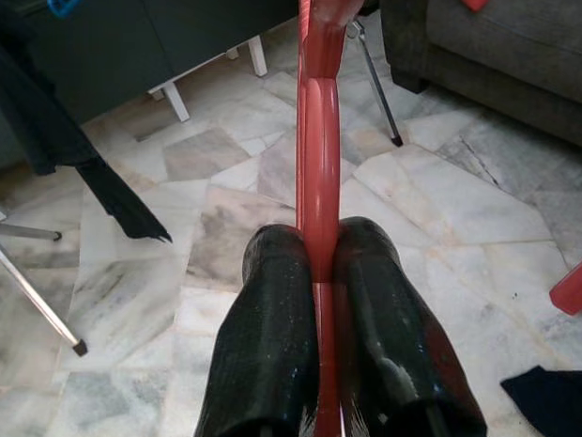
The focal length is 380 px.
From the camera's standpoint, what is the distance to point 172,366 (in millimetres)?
901

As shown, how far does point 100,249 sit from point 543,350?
1179 mm

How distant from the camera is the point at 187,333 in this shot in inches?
37.19

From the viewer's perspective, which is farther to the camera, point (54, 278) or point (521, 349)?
point (54, 278)

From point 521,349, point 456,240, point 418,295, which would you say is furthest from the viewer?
point 456,240

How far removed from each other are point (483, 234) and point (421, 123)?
0.473 m

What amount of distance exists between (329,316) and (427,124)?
1309mm

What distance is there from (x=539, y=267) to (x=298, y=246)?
1.016 m

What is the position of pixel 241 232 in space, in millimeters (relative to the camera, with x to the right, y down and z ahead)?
(-142, 41, 1111)

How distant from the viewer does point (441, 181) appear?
111.0cm

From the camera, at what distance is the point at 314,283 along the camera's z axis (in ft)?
0.307

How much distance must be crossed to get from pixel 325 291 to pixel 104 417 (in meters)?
0.973

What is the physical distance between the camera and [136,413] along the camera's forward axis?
85.0 centimetres

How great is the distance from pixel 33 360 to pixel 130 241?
1.265 ft

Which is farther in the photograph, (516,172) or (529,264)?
(516,172)

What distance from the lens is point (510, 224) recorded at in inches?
38.83

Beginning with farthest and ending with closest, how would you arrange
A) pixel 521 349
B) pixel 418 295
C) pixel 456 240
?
pixel 456 240 > pixel 521 349 > pixel 418 295

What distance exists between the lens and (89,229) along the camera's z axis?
1225 mm

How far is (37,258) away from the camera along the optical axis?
1.184 meters

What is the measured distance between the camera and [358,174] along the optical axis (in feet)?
3.883

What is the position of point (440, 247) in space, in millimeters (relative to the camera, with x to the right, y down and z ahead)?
(383, 75, 978)

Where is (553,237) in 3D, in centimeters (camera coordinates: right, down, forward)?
(65.1, 4.7, 94.5)

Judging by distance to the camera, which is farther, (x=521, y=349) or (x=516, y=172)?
(x=516, y=172)
